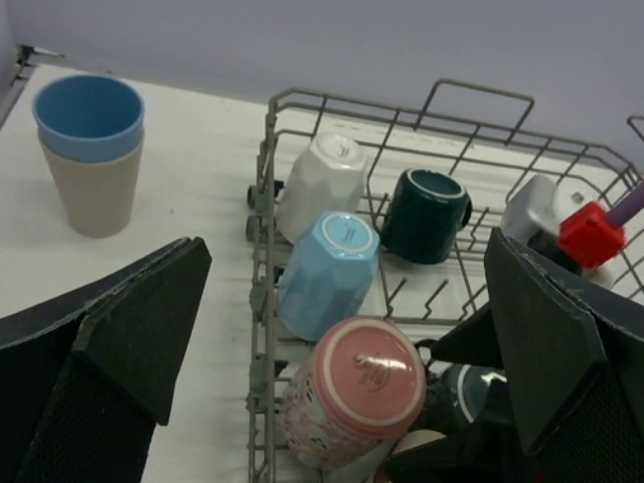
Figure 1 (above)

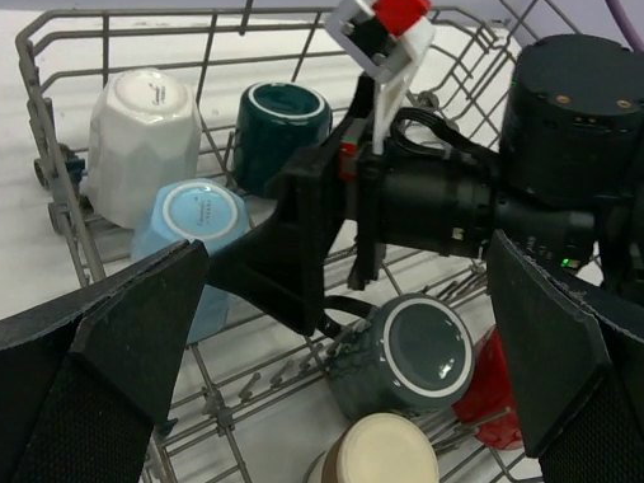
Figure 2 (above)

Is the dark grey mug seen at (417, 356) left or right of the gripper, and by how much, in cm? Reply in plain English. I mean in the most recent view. Relative to the jaws, the side-to-side position of the dark grey mug seen at (417, 356) is 4.3 centimetres to the right.
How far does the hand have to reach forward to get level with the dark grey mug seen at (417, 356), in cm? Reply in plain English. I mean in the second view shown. Along the gripper's pointing direction, the dark grey mug seen at (417, 356) lies ahead of the fingertips by 6.4 centimetres.
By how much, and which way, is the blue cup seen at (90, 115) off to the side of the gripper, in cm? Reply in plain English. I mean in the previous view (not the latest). The lateral move that lines the hand up with the blue cup seen at (90, 115) is 24.8 centimetres to the left.
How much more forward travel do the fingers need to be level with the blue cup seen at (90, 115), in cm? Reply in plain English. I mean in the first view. Projected onto the approach axis, the distance from the fingertips to the blue cup seen at (90, 115) comes to 28.1 centimetres.
